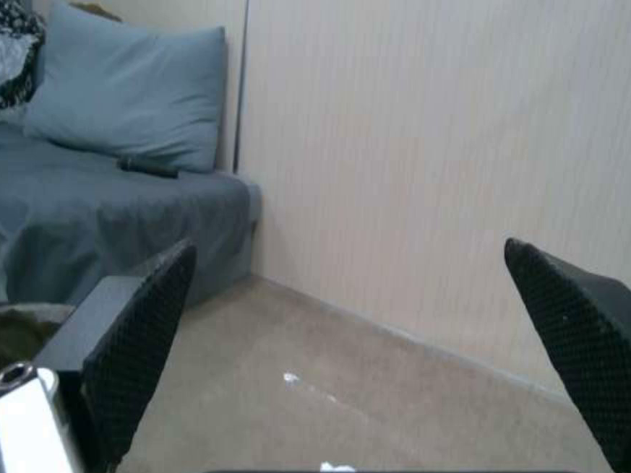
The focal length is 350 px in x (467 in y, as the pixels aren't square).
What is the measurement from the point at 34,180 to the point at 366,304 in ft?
3.225

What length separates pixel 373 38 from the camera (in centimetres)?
113.9

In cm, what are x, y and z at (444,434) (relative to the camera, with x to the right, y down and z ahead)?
(30.9, 35.6, 84.1)

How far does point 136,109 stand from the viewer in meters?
1.229

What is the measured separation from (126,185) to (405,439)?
83.5cm

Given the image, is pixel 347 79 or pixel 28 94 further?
pixel 28 94

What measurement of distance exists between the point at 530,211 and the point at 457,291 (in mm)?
283

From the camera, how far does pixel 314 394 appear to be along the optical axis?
0.883 m

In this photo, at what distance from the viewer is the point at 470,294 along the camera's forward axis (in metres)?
1.139

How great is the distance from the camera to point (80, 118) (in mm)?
1202

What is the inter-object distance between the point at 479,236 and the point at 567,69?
1.360 ft

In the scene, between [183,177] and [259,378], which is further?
[183,177]

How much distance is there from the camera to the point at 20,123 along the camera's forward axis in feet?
4.552

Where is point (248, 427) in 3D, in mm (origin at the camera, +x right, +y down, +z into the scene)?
(-142, 303, 750)

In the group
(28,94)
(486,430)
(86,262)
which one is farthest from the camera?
(28,94)

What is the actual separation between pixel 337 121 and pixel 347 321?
20.66 inches

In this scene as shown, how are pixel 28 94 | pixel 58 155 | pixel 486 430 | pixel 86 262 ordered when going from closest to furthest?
pixel 86 262 → pixel 486 430 → pixel 58 155 → pixel 28 94

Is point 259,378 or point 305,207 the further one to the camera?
point 305,207

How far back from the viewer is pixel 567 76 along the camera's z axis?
95.9cm

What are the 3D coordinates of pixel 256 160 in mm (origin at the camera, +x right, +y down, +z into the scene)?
(-227, -217, 1359)

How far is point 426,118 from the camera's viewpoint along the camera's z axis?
1.112 metres

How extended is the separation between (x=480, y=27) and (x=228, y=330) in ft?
3.271

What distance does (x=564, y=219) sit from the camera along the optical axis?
101.1cm
